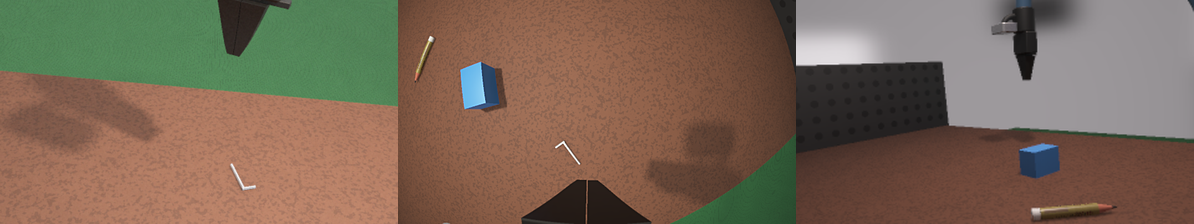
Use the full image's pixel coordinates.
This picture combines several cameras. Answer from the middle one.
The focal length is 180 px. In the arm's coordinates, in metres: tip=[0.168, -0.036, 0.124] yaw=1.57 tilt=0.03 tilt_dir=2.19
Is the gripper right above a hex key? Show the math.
Hex key: pixel (568, 150)
Where the gripper would land: (585, 143)
Offset right in the picture ≈ -0.027 m
Offset up in the picture ≈ -0.012 m
Picture right, in the arm's axes = (cos(yaw), sin(yaw)) = (cos(1.57), sin(1.57)) = (0.001, 1.000)
Picture up, in the arm's axes = (-sin(yaw), cos(yaw)) = (-1.000, 0.001)
Move = offset right * picture right + offset up * picture up = -0.027 * (0.001, 1.000) + (-0.012) * (-1.000, 0.001) = (0.012, -0.027) m
Goal = tip + move = (0.168, -0.036) + (0.012, -0.027) = (0.180, -0.063) m
Length of the move = sqrt(0.012^2 + (-0.027)^2) = 0.030 m
Lined up (within 0.02 m)? 0.030 >= 0.02, so no
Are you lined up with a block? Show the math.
Block: pixel (479, 86)
Where the gripper would land: (585, 143)
Offset right in the picture ≈ -0.174 m
Offset up in the picture ≈ 0.087 m
Picture right, in the arm's axes = (cos(yaw), sin(yaw)) = (cos(1.57), sin(1.57)) = (0.001, 1.000)
Picture up, in the arm's axes = (-sin(yaw), cos(yaw)) = (-1.000, 0.001)
Move = offset right * picture right + offset up * picture up = -0.174 * (0.001, 1.000) + 0.087 * (-1.000, 0.001) = (-0.087, -0.174) m
Goal = tip + move = (0.168, -0.036) + (-0.087, -0.174) = (0.081, -0.210) m
Length of the move = sqrt((-0.087)^2 + (-0.174)^2) = 0.195 m
Lined up (within 0.02 m)? 0.195 >= 0.02, so no
